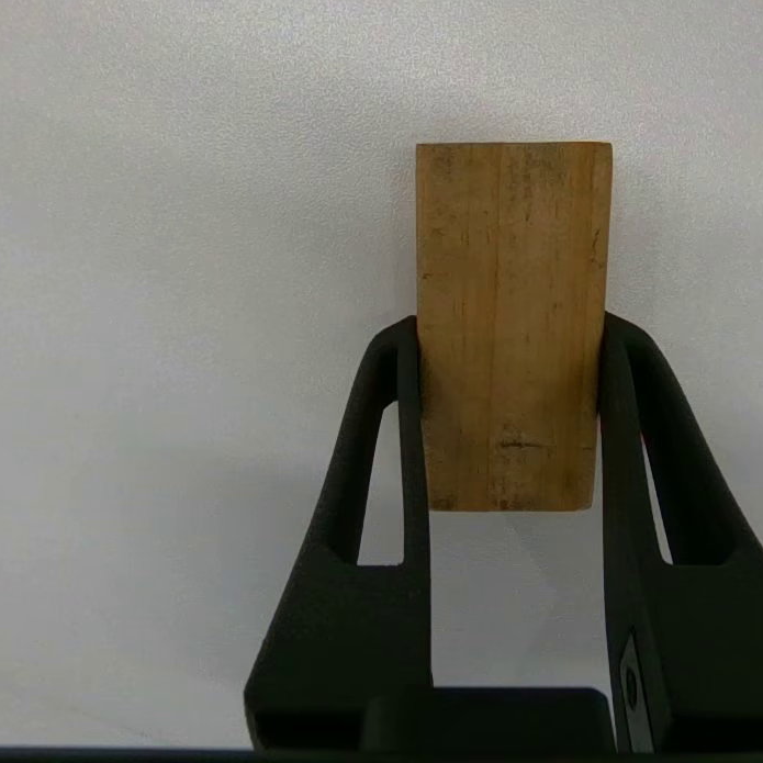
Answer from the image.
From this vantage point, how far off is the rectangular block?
12.2 cm.

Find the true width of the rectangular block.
3.2 cm.

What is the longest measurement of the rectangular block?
6.5 cm.

